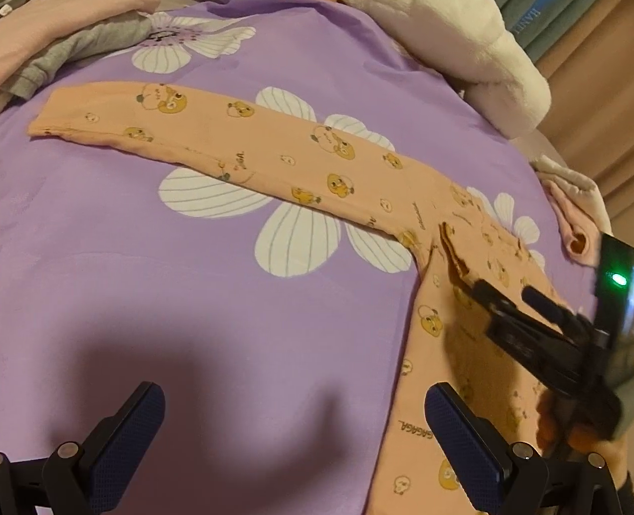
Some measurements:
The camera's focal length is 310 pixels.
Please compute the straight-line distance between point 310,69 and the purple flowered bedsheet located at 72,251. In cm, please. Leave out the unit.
35.2
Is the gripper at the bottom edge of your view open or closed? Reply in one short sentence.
The gripper is open.
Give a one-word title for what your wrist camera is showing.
Laundry
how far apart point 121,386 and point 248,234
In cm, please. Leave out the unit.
11.9
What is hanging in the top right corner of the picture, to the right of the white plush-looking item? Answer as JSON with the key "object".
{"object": "brown curtain"}
